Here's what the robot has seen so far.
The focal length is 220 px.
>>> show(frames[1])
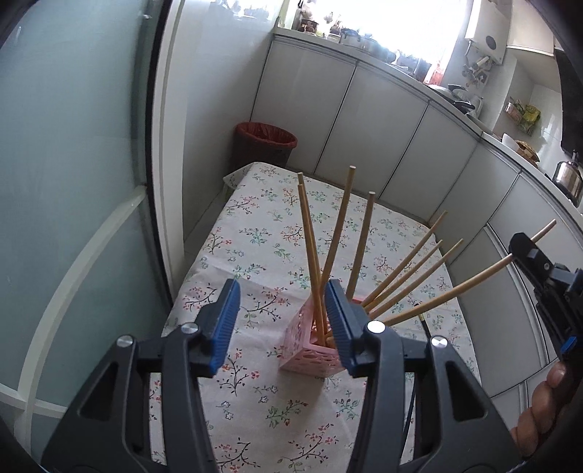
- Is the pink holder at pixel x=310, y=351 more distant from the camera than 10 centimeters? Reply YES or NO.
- YES
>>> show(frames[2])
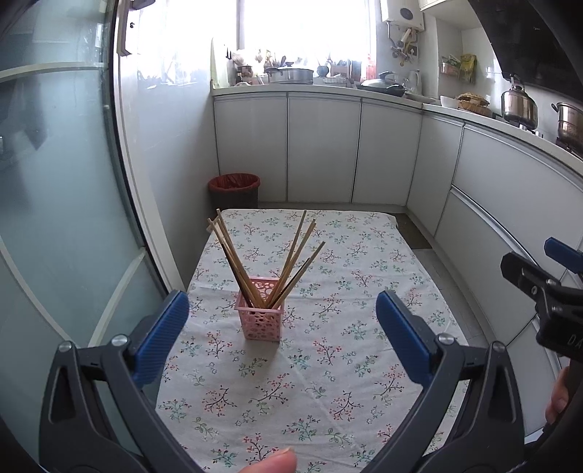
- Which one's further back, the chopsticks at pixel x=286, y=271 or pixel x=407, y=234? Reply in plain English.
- Pixel x=407, y=234 is deeper.
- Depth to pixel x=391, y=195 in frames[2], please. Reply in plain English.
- Around 131.6 centimeters.
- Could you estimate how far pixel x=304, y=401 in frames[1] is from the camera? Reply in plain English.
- Its depth is about 21.5 centimeters.
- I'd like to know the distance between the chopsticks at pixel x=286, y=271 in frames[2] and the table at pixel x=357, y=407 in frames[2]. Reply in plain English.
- Around 26.4 centimeters, point to point.
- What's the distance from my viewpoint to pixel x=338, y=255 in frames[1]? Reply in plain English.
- About 42.2 centimeters.
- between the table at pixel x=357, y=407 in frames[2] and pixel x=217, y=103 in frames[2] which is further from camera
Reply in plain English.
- Pixel x=217, y=103 in frames[2] is the more distant one.
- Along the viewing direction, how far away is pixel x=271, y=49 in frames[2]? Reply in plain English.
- It's 134.0 centimeters away.
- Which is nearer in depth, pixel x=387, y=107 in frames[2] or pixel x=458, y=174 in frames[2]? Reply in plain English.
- Pixel x=458, y=174 in frames[2] is closest.
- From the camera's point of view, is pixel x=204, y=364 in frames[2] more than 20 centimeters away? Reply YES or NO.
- YES
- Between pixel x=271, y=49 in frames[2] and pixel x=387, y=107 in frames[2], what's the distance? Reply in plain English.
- Roughly 104.4 centimeters.
